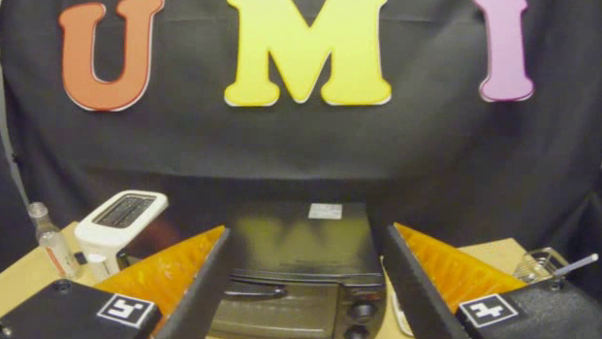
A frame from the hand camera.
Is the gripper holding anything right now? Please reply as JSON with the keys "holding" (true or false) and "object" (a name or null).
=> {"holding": false, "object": null}
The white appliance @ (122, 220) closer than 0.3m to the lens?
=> no
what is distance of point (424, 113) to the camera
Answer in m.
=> Its depth is about 0.618m.
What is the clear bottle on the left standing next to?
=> A white device with a dark panel
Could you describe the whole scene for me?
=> A gripper with two orange-and-black fingers faces a dark toaster oven with knobs on its right side. A clear bottle and a white device with a dark panel stand to the left, and a wire object is on the right. Behind them hangs a black cloth with big colourful letters on it.
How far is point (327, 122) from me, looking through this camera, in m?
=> That's 0.636m.
